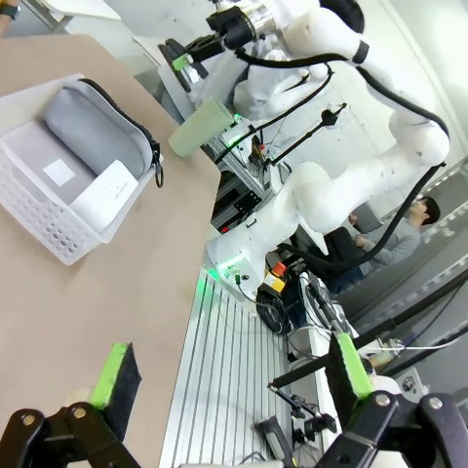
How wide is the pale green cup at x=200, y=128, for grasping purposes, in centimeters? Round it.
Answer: 8 centimeters
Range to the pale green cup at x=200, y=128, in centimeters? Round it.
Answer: 85 centimeters
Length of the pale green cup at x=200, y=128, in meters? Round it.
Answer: 0.18 meters
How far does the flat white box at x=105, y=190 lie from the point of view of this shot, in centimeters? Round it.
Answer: 40 centimeters
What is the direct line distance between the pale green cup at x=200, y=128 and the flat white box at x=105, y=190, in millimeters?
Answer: 522 millimeters
